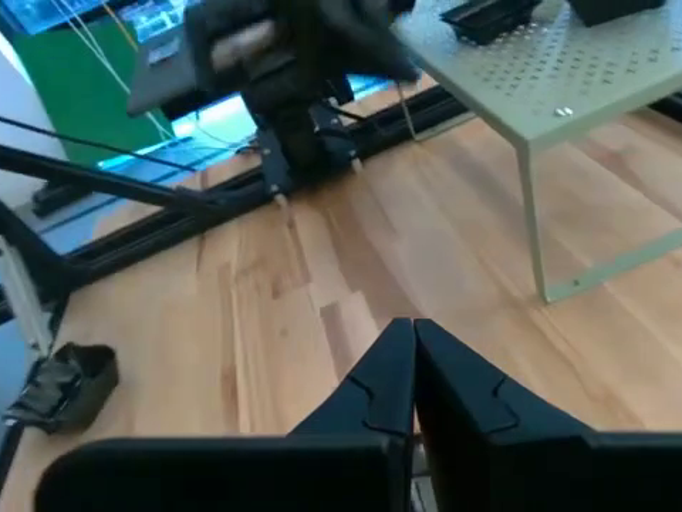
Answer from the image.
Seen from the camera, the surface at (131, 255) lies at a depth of twenty-four inches.
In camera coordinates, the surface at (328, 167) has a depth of twenty-three inches.
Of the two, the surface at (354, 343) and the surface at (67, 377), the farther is the surface at (67, 377).
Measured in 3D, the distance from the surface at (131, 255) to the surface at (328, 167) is eleven inches.
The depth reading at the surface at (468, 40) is fifteen inches.
